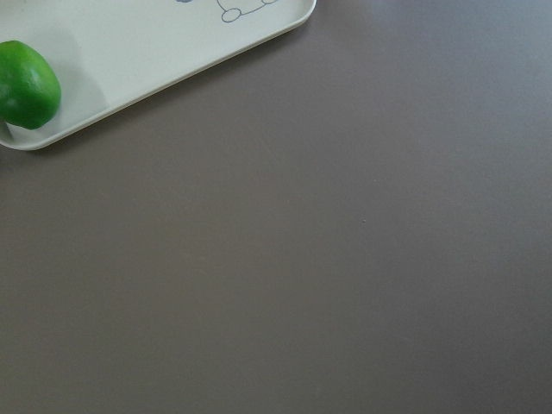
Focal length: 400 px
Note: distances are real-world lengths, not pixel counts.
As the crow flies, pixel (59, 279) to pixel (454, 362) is 32.3 cm.
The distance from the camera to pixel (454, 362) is 32.4 cm.
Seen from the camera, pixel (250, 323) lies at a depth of 31.9 cm.
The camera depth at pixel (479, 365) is 32.5 cm.
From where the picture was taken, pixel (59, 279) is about 31.6 cm away.
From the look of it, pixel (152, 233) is 32.7 cm from the camera.
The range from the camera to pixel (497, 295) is 33.7 cm.
